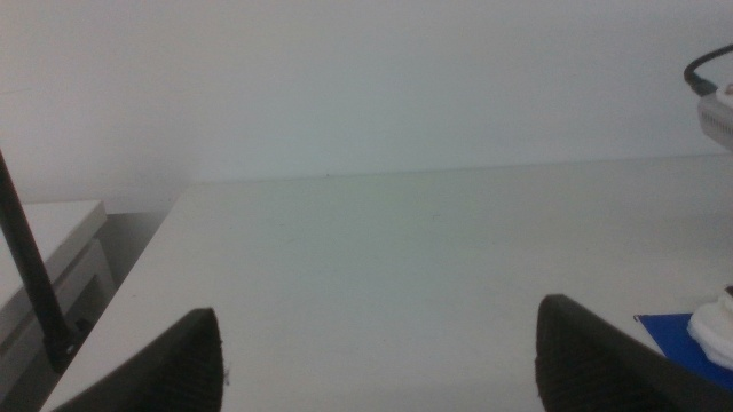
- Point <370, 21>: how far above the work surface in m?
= 0.184
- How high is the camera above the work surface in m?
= 0.254
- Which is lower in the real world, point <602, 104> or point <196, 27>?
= point <602, 104>
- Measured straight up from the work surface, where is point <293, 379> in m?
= 0.000
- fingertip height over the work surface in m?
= 0.175
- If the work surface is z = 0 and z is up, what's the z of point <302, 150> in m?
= 0.042
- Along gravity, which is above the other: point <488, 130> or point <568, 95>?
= point <568, 95>
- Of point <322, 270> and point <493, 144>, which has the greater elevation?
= point <493, 144>
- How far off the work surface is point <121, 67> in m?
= 0.152
